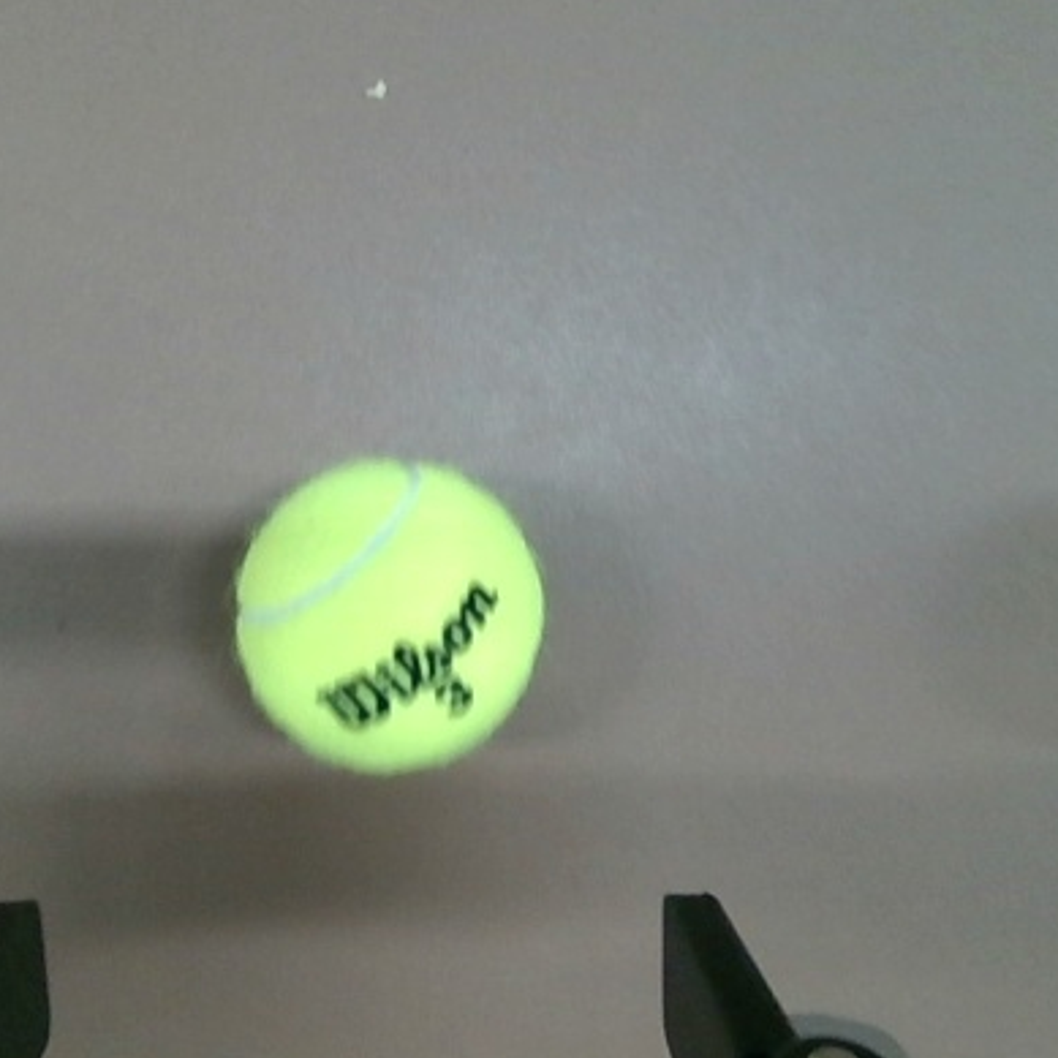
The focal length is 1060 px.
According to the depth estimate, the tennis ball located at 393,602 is 214 mm from the camera.
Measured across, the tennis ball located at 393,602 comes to 65 mm.
